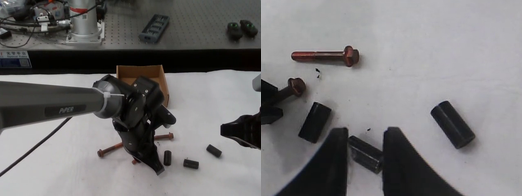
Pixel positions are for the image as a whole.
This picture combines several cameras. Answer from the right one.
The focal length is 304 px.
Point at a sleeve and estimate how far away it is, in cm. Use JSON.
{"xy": [365, 154], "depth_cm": 24.3}
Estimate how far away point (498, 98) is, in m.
0.24
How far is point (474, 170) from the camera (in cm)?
22.7
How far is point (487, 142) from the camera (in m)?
0.23
